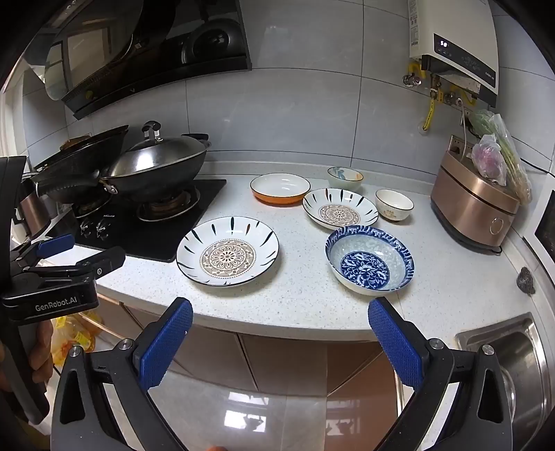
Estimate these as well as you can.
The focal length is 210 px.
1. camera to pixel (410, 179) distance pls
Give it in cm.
67.5 centimetres
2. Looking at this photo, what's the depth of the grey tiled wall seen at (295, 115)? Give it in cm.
63.9 centimetres
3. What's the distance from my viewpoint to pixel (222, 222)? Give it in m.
0.420 metres
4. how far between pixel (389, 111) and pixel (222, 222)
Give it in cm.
64.0 centimetres
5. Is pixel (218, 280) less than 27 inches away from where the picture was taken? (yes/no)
yes
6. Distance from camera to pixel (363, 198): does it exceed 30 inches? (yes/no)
no
